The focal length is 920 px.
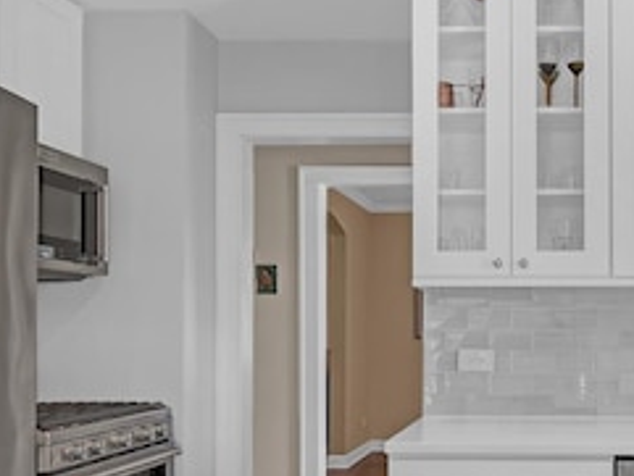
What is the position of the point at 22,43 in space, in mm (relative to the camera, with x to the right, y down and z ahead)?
(-995, -673, 3570)

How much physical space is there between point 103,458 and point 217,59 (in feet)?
6.12

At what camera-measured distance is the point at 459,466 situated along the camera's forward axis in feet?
8.36

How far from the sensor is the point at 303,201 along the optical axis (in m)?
5.44

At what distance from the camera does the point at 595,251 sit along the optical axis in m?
2.83

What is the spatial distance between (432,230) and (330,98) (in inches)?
53.1

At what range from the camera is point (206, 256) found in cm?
406

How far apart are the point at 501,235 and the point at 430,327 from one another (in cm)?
54

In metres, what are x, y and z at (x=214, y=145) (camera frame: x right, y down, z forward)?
(-0.41, -0.39, 4.18)

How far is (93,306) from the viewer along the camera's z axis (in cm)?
386

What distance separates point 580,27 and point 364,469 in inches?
224

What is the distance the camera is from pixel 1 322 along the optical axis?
2.40 metres

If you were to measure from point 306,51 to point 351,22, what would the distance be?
1.19 feet

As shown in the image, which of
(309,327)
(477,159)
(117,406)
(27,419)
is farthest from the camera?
(309,327)

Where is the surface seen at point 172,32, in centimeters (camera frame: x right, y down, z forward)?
(-54, -81, 391)

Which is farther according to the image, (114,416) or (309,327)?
(309,327)

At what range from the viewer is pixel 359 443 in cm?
824

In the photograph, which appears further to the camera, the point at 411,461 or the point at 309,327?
the point at 309,327

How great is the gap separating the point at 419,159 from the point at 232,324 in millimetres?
1488

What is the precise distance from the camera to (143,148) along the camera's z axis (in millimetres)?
3891

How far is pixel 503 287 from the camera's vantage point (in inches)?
126

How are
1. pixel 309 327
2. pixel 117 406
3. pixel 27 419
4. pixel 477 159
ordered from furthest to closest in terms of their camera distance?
pixel 309 327
pixel 117 406
pixel 477 159
pixel 27 419

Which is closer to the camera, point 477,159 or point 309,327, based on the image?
point 477,159
